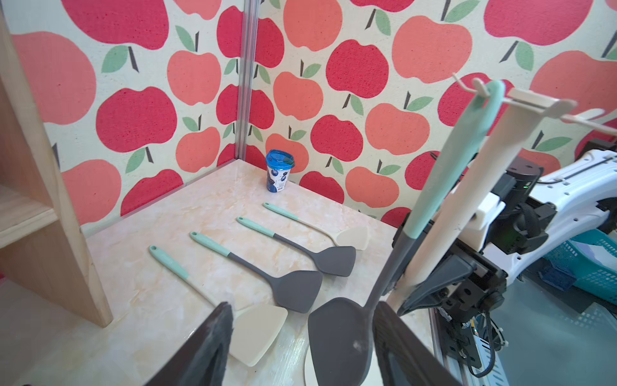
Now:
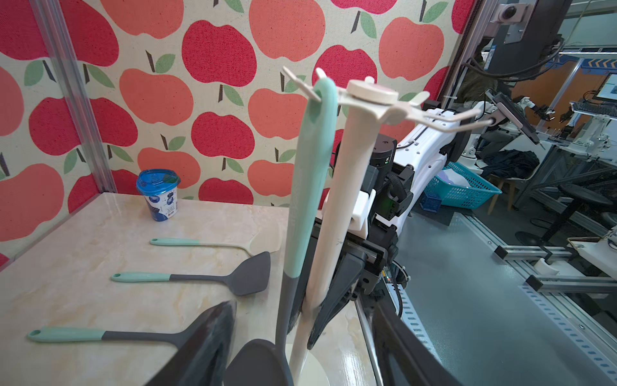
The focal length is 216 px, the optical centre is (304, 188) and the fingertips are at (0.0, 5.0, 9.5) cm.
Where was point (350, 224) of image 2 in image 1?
[471, 219]
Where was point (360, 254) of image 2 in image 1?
[469, 261]
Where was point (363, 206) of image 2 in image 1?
[489, 207]
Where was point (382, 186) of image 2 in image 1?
[510, 213]
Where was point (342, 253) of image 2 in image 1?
[450, 251]
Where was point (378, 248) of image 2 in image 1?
[491, 265]
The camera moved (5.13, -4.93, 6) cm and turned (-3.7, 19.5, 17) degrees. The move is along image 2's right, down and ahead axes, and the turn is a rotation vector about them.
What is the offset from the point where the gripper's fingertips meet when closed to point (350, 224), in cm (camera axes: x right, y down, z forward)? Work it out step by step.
Same point in image 1: (471, 219)
Lens distortion: small
Without the rotation = (471, 219) rotated by (3.7, -19.5, -17) degrees = (375, 169)
Disparity in y = 169 - 224 = -55 px
Pixels from centre = 169 - 188 = -19 px
Depth = (focal length · move down - pixels from centre · move ahead) / disparity = (216 · (-4.93) - (-19) · 6) / (-55) = (-1064.88 - (-114)) / (-55) = -950.88 / (-55) = 17.3 cm
Right of the camera ≈ 3.7 cm
Down from the camera ≈ 2.6 cm
Offset = (right, down, depth) - fingertips = (3.7, 2.6, 17.3) - (0.0, 5.0, 9.5) = (3.7, -2.4, 7.8) cm
Between the fingers? no
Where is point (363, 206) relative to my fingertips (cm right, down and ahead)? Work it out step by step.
Same point in image 1: (489, 207)
Lens distortion: small
Without the rotation = (489, 207) rotated by (3.7, -19.5, -17) degrees = (385, 156)
Disparity in y = 156 - 206 = -50 px
Pixels from centre = 156 - 188 = -32 px
Depth = (focal length · move down - pixels from centre · move ahead) / disparity = (216 · (-4.93) - (-32) · 6) / (-50) = (-1064.88 - (-192)) / (-50) = -872.88 / (-50) = 17.5 cm
Right of the camera ≈ 4.8 cm
Down from the camera ≈ 1.3 cm
Offset = (right, down, depth) - fingertips = (4.8, 1.3, 17.5) - (0.0, 5.0, 9.5) = (4.8, -3.7, 8.0) cm
Between the fingers? no
